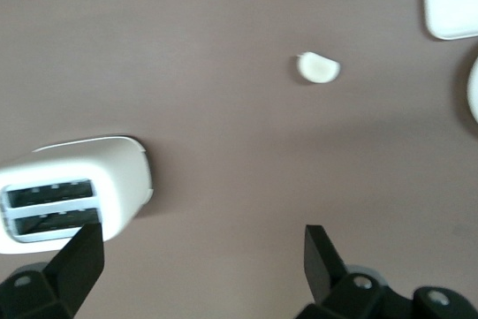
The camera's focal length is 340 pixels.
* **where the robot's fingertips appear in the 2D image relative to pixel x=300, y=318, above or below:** above
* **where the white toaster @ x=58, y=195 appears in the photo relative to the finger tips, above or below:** above
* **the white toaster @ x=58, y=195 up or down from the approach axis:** down
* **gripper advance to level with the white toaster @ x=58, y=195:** 332 millimeters
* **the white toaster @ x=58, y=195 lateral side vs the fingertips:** left
